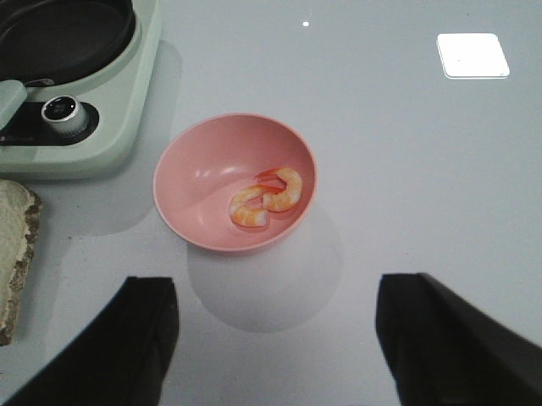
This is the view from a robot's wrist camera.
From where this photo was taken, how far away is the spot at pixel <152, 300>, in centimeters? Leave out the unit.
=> 9.7
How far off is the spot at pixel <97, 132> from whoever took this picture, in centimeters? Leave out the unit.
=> 36.6
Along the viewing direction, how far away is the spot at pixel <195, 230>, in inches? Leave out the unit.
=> 14.0
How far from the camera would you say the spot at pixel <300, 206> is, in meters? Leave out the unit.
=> 0.351
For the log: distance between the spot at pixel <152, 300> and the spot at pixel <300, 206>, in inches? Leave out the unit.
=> 10.2
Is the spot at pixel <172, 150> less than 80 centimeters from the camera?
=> Yes
